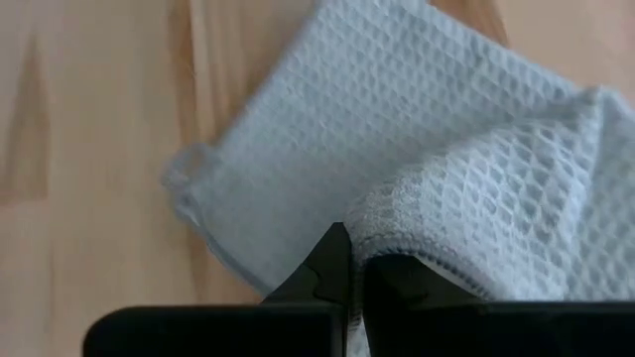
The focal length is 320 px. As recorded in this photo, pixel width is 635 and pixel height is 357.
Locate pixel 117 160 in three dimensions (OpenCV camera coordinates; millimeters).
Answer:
(-118, -11, 186)

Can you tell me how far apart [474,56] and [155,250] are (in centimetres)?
19.5

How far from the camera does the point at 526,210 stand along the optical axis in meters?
0.135

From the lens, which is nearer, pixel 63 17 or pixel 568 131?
pixel 568 131

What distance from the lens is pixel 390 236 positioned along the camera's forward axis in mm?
85

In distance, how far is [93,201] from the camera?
0.182m

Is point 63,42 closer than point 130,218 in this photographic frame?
No

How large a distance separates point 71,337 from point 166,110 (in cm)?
13.1

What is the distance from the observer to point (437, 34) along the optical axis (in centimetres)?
16.8

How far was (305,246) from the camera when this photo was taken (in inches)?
6.24

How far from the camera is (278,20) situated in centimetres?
19.2

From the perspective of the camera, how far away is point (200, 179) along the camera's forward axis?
0.564ft

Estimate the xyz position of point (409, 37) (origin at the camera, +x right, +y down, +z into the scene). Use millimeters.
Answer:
(47, -76, 172)

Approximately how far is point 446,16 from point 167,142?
0.168m

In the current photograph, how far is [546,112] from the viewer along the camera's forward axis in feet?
0.511

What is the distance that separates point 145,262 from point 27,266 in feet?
0.236

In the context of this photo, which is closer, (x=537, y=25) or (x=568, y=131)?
(x=568, y=131)

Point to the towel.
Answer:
(429, 213)
